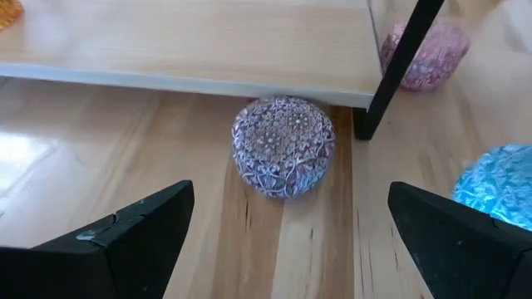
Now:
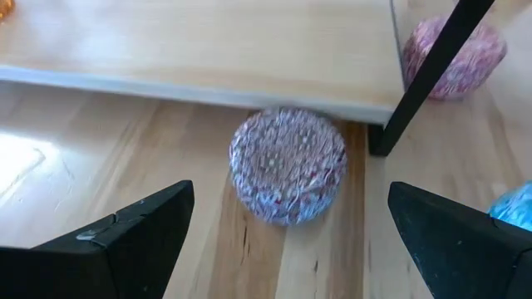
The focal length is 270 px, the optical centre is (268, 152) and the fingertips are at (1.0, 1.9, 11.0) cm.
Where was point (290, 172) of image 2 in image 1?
[287, 147]
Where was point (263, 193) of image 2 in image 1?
[264, 165]
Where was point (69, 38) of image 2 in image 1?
[74, 39]
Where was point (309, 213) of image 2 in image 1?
[304, 183]
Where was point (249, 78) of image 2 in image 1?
[246, 70]
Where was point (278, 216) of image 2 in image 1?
[276, 187]
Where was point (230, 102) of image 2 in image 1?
[228, 93]
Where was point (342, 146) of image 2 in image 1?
[330, 126]
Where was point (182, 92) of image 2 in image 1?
[182, 83]
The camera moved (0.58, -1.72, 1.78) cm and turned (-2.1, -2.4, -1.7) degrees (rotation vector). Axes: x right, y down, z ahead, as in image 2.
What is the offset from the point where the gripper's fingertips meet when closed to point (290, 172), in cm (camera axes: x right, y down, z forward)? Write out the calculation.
In image 1: (287, 147)
Lens distortion: small
Without the rotation = (287, 147) rotated by (2.1, 2.4, 1.7) degrees = (299, 138)
Disparity in y = 138 - 172 = -34 px
Pixels from centre = 138 - 152 = -14 px
Depth = (focal length * move down - pixels from centre * move ahead) / disparity = (270 * (-1.72) - (-14) * 1.78) / (-34) = (-464.4 - (-24.92)) / (-34) = -439.48 / (-34) = 12.9 cm
Right of the camera = (x - centre x) * depth / focal length = (290 - 268) * 12.9 / 270 = 1.1 cm
Down from the camera = (y - centre y) * depth / focal length = (172 - 152) * 12.9 / 270 = 1.0 cm
Offset = (right, down, depth) - fingertips = (1.1, 1.0, 12.9) - (1.0, 1.9, 11.0) = (0.1, -0.9, 1.9) cm
Between the fingers? no
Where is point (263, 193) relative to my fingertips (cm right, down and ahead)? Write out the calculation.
In image 1: (264, 165)
Lens distortion: small
Without the rotation = (264, 165) rotated by (2.1, 2.4, 1.7) degrees = (275, 155)
Disparity in y = 155 - 193 = -38 px
Pixels from centre = 155 - 152 = 3 px
Depth = (focal length * move down - pixels from centre * move ahead) / disparity = (270 * (-1.72) - 3 * 1.78) / (-38) = (-464.4 - 5.34) / (-38) = -469.74 / (-38) = 12.4 cm
Right of the camera = (x - centre x) * depth / focal length = (263 - 268) * 12.4 / 270 = -0.2 cm
Down from the camera = (y - centre y) * depth / focal length = (193 - 152) * 12.4 / 270 = 1.9 cm
Offset = (right, down, depth) - fingertips = (-0.2, 1.9, 12.4) - (1.0, 1.9, 11.0) = (-1.2, 0.0, 1.4) cm
Between the fingers? maybe
